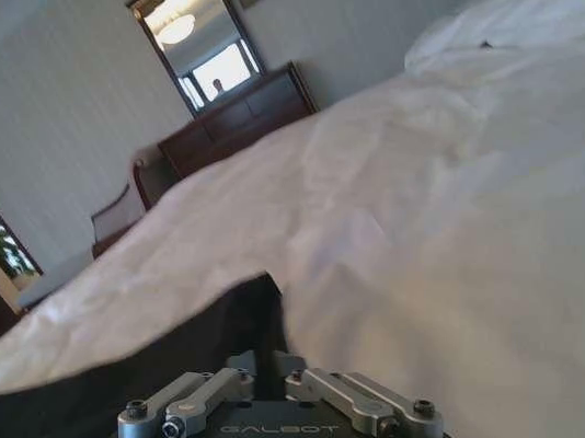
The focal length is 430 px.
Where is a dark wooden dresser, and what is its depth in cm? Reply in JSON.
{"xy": [276, 99], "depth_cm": 301.0}
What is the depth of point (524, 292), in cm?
22.1
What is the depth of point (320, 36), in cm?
320.9
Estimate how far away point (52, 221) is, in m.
4.303
